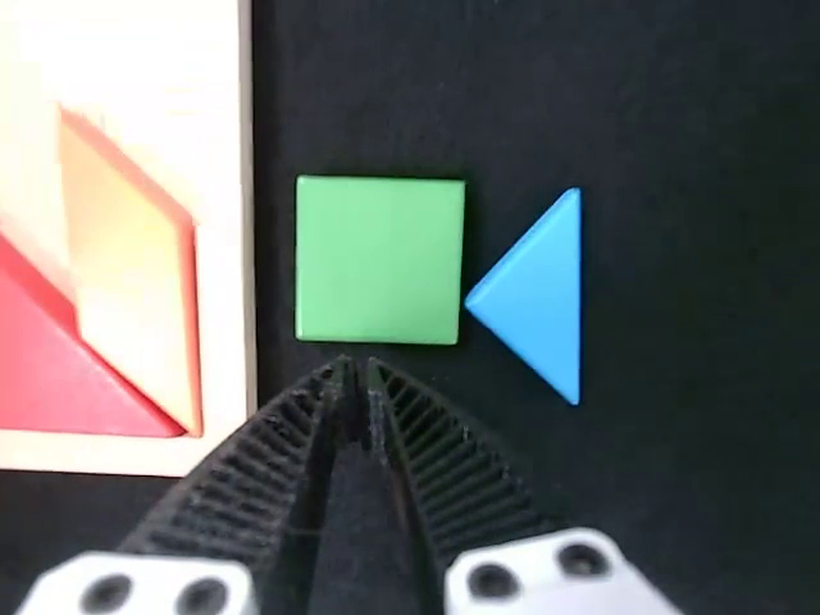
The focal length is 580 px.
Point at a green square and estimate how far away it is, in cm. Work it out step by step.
Position in the image: (377, 240)
Endpoints: (297, 258), (461, 262)
Apparent span = √((461 - 297)² + (262 - 258)²) = 164 px
True span ≈ 3.6 cm
Distance = focal length · true span / apparent span = 580 · 3.6 / 164 = 12.7 cm
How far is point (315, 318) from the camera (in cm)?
13.1
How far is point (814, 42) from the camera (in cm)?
12.7
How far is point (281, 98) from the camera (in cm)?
13.2
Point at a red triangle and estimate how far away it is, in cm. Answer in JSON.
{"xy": [58, 387], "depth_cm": 13.2}
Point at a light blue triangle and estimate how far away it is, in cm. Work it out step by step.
Position in the image: (528, 297)
Endpoints: (468, 295), (579, 296)
Apparent span = √((579 - 468)² + (296 - 295)²) = 111 px
True span ≈ 2.5 cm
Distance = focal length · true span / apparent span = 580 · 2.5 / 111 = 13.1 cm
